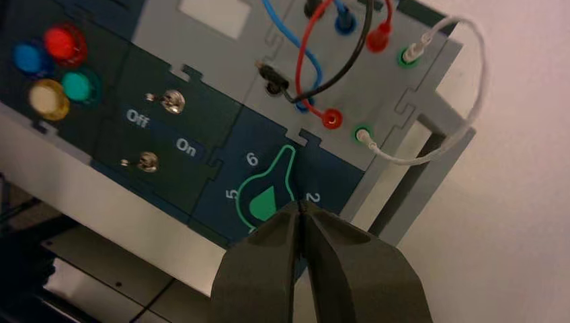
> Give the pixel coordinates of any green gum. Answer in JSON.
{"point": null}
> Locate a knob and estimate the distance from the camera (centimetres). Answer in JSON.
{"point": [265, 195], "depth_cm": 19.3}
